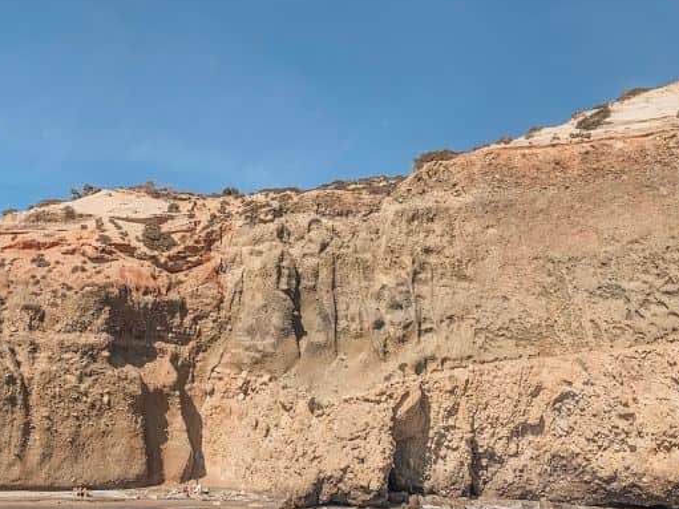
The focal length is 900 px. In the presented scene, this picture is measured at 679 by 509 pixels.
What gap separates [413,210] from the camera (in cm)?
3280

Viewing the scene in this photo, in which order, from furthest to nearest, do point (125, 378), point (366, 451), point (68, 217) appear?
point (68, 217)
point (125, 378)
point (366, 451)

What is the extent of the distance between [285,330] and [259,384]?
7.43 ft

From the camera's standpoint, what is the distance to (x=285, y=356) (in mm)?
33818

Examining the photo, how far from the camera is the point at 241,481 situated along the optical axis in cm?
3164

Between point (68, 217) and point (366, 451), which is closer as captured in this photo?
point (366, 451)

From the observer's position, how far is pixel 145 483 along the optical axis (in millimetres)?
32545

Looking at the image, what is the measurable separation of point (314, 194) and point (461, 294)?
9.94 metres

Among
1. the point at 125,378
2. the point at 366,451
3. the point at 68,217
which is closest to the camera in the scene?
the point at 366,451

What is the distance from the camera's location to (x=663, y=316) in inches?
1078

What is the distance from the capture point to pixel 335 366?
33.0 meters

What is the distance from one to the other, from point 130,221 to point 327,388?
47.8ft

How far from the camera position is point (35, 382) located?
32.7 m

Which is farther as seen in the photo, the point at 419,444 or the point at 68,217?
the point at 68,217

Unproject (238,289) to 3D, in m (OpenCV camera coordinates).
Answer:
(-3.97, 1.37, 35.54)

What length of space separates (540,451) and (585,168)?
373 inches

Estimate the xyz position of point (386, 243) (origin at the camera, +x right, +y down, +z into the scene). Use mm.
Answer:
(1724, -381, 33112)

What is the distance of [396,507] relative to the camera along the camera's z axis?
90.5ft

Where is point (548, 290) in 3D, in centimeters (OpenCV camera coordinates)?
(686, 119, 2935)

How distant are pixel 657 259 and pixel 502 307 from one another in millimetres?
5128

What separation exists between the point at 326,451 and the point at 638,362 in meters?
9.85

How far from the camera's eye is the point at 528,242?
30.2 meters

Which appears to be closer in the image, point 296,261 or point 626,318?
point 626,318
